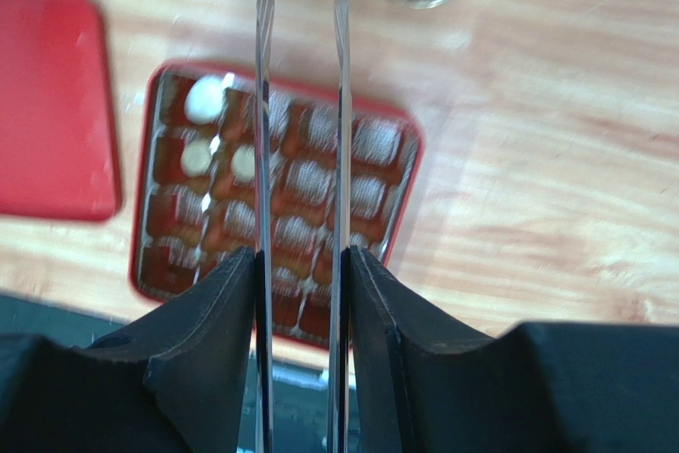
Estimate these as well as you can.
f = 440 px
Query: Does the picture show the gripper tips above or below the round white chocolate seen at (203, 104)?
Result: below
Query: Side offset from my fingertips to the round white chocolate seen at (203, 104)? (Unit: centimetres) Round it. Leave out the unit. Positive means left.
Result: 7
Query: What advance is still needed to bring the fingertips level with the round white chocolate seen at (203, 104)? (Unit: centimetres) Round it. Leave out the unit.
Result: 17
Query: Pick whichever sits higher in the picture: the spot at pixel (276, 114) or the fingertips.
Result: the spot at pixel (276, 114)
